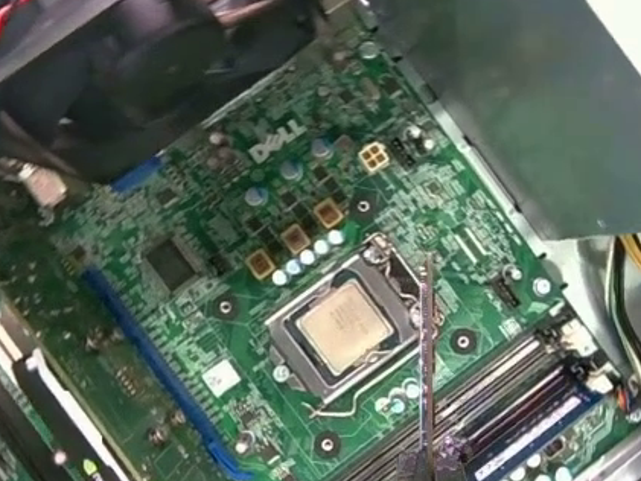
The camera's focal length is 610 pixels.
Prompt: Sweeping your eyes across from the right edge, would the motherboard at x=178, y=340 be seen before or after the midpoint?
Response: after

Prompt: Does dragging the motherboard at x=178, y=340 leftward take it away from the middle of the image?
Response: yes

